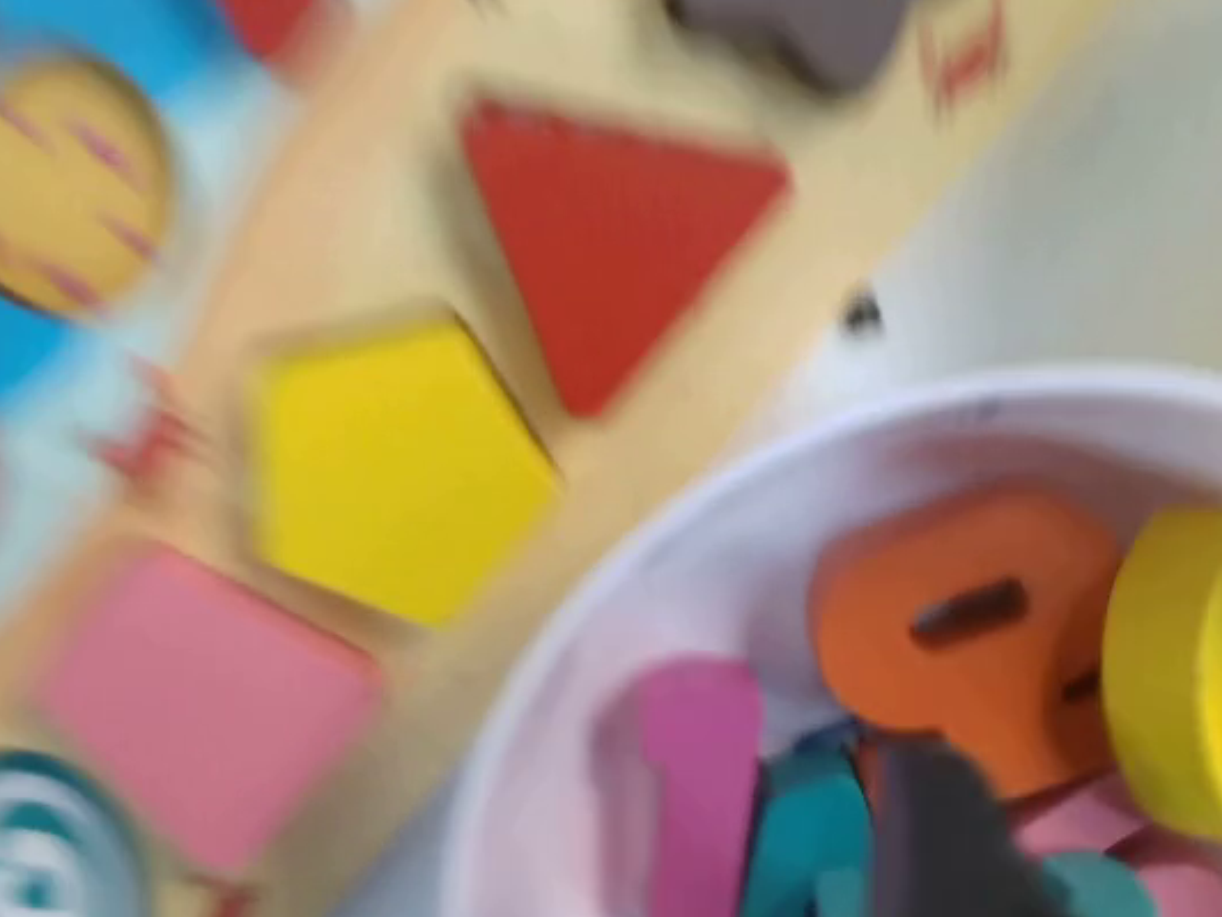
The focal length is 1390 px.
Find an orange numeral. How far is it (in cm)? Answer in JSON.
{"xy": [965, 630], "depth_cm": 17.6}
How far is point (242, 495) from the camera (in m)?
0.177
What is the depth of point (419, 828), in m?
0.195
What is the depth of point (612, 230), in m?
0.161
